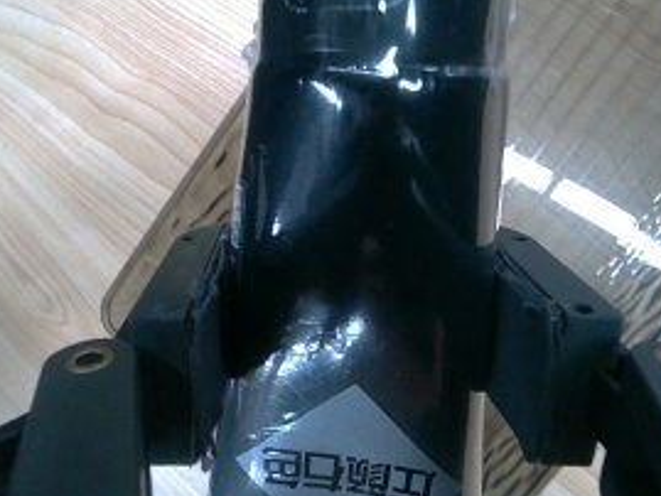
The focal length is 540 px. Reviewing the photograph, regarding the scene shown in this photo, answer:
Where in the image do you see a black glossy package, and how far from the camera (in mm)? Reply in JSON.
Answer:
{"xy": [362, 222], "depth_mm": 77}

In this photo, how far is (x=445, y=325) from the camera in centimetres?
8.1

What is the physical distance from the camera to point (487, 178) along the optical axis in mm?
83

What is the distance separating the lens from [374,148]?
0.076 meters

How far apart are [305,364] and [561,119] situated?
7.73 inches

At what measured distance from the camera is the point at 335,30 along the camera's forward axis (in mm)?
75

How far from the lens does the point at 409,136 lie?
7.6 cm

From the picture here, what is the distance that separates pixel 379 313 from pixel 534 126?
18.6 cm

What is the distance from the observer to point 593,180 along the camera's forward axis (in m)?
0.227

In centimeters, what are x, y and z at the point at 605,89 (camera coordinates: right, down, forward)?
(11.5, -6.7, 22.7)

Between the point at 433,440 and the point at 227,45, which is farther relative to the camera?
the point at 227,45

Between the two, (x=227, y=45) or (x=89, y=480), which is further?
(x=227, y=45)

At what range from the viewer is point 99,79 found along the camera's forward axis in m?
0.304

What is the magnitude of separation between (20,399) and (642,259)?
0.334 meters

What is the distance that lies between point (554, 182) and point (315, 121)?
183 mm

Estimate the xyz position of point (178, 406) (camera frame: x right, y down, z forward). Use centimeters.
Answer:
(-2.1, 2.2, 7.3)

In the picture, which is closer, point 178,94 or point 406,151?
point 406,151

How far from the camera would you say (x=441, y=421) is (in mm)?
80
